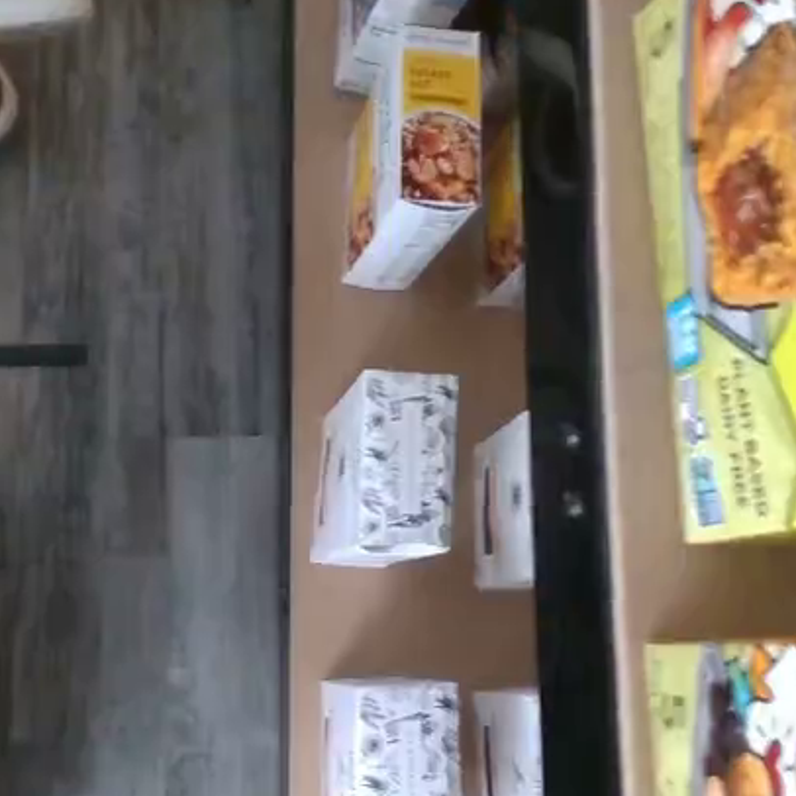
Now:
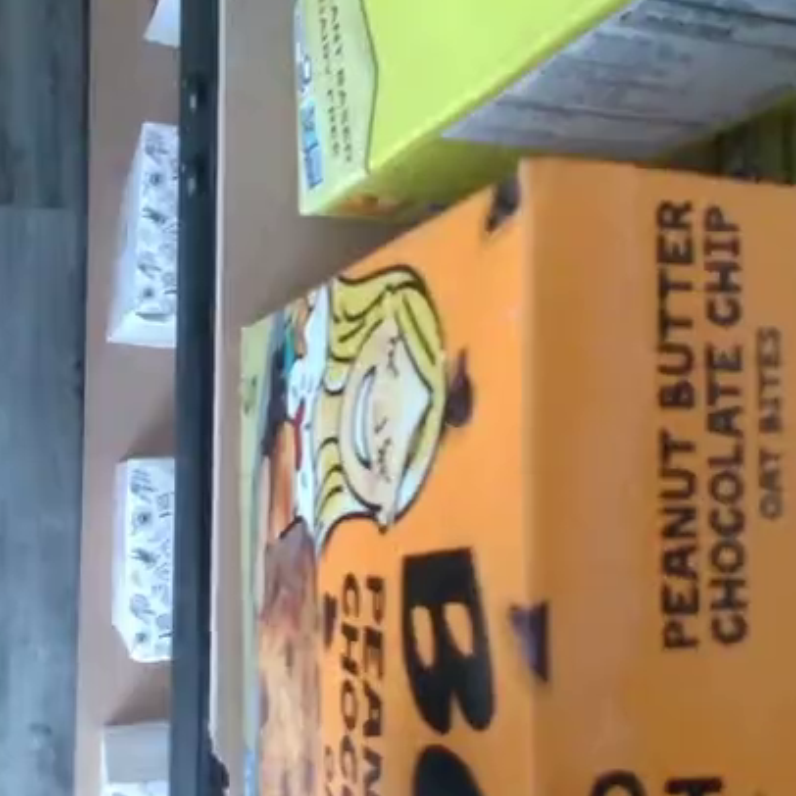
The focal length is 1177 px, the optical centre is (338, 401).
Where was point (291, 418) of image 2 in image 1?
[757, 753]
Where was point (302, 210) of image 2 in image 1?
[688, 539]
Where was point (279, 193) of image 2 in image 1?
[666, 524]
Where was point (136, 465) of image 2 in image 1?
[363, 692]
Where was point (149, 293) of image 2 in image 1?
[373, 526]
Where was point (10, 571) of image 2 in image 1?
[218, 790]
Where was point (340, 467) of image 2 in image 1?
out of view
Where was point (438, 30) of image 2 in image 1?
out of view
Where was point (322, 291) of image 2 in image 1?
[792, 649]
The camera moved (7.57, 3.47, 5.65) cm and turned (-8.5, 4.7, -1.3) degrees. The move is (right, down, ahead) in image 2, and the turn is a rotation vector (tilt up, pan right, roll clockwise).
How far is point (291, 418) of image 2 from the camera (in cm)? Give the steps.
In image 1: (757, 753)
Lens distortion: small
With the camera's turn undone = (757, 753) rotated by (8.5, -4.7, 1.3) degrees = (634, 571)
Shift in x = 634 - 291 = 343 px
Pixels from centre = 634 - 338 = 296 px
Depth = (focal length * move right - pixels from centre * move ahead) / shift = (1177 * 7.57 - 296 * 5.65) / 343 = (8909.89 - 1672.4) / 343 = 7237.49 / 343 = 21.1 cm
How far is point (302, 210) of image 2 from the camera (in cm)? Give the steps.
In image 1: (688, 539)
Lens distortion: small
With the camera's turn undone = (688, 539) rotated by (8.5, -4.7, 1.3) degrees = (582, 369)
Shift in x = 582 - 302 = 280 px
Pixels from centre = 582 - 338 = 244 px
Depth = (focal length * move right - pixels from centre * move ahead) / shift = (1177 * 7.57 - 244 * 5.65) / 280 = (8909.89 - 1378.6) / 280 = 7531.29 / 280 = 26.9 cm
